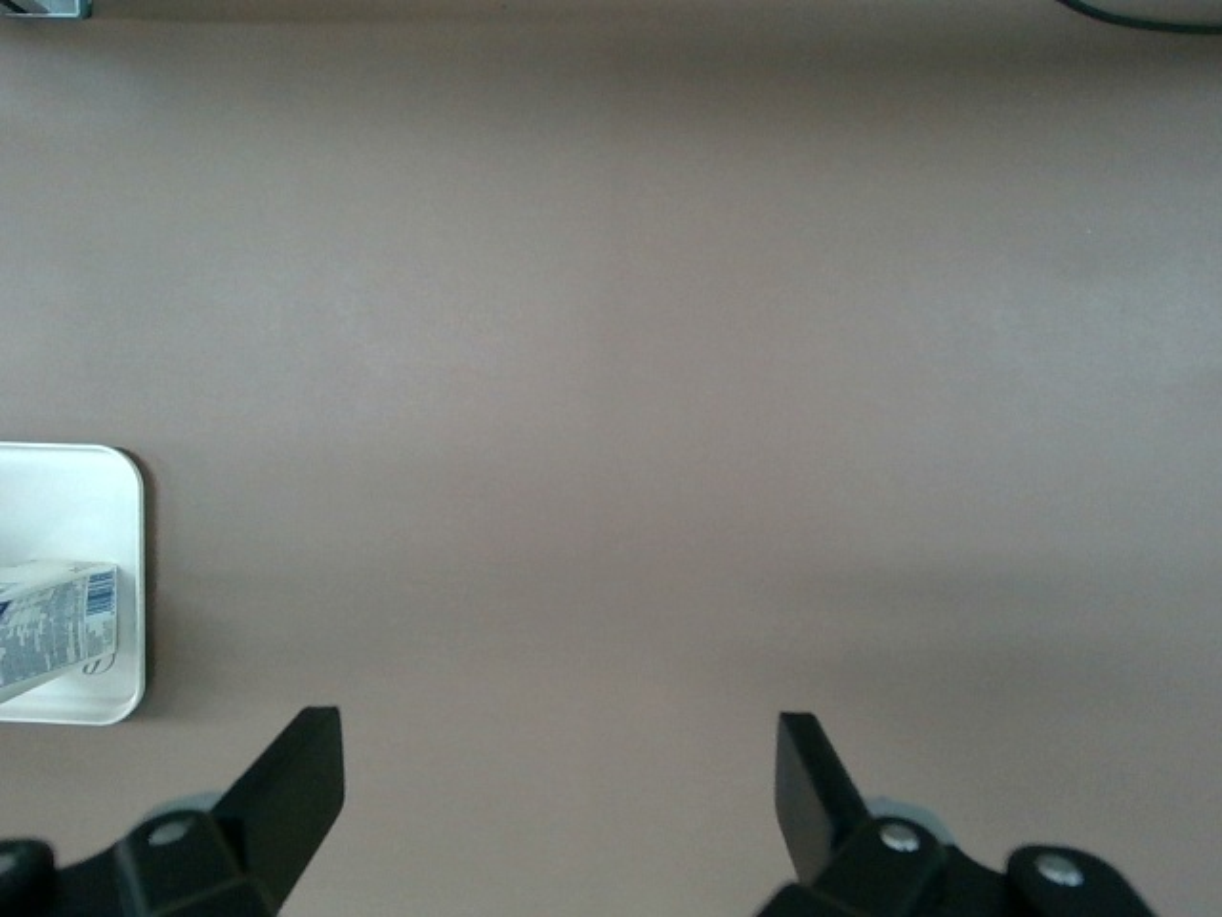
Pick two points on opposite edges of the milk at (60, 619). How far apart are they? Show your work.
Actual size ≈ 8.5 cm
Edges: (60, 560), (60, 675)
Size in pixels = 675 − 560 = 115 px
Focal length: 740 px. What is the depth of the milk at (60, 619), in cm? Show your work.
Distance from the camera = focal length × actual size / size in pixels = 740 × 8.5 / 115 = 54.7 cm
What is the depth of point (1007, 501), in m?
0.540
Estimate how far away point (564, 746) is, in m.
0.565
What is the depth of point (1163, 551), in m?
0.537
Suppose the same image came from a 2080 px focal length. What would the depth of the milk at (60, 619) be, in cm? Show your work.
Distance from the camera = focal length × actual size / size in pixels = 2080 × 8.5 / 115 = 153.7 cm
